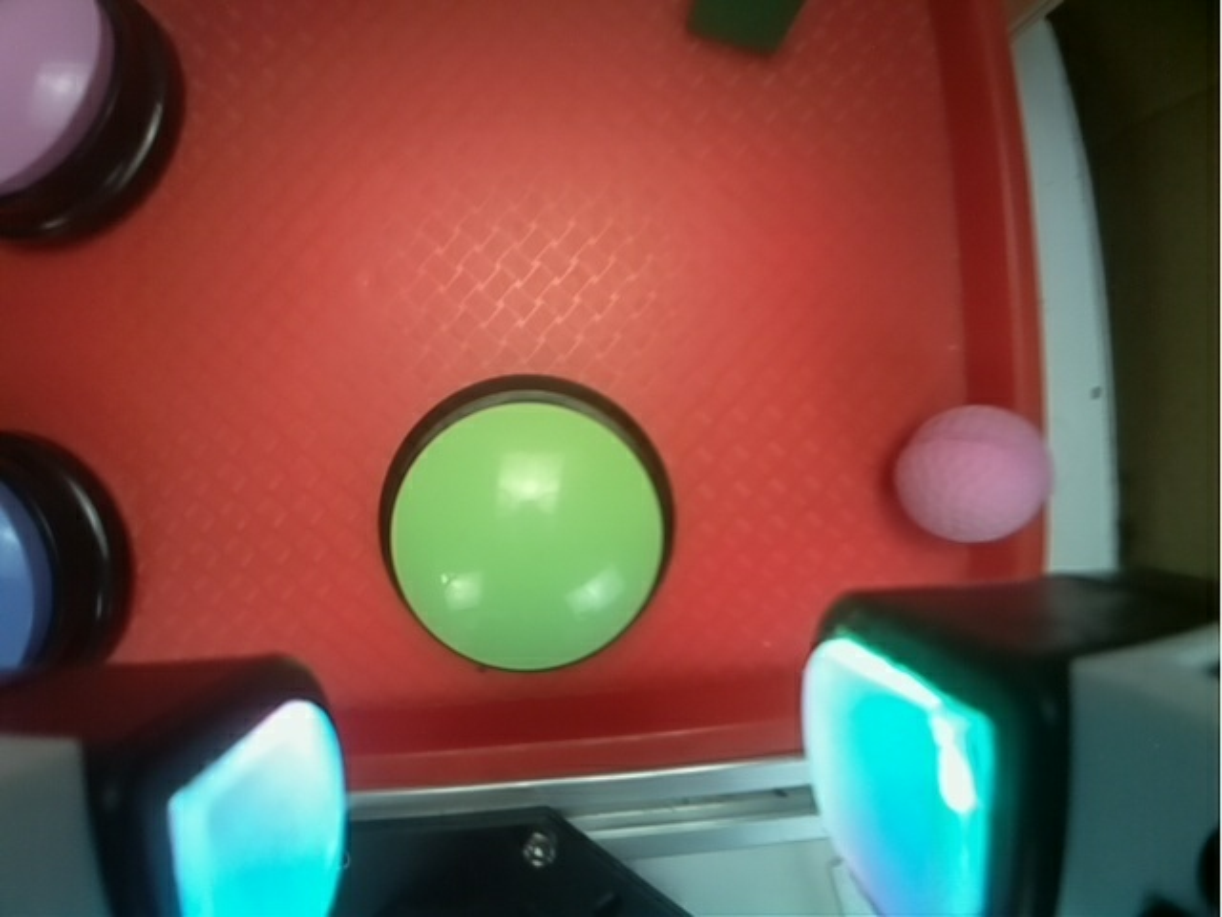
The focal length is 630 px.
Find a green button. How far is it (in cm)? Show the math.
Location: (527, 520)
Opposite edges: (384, 533), (667, 533)
Span in the image = 667 - 384 = 283 px
Real span ≈ 7.3 cm
Distance from the camera = focal length × real span / span in the image = 630 × 7.3 / 283 = 16.3 cm
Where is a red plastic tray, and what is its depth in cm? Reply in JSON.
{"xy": [422, 199], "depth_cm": 18.9}
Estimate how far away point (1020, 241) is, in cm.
18.8
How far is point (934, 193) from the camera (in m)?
0.200
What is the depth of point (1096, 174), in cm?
20.6
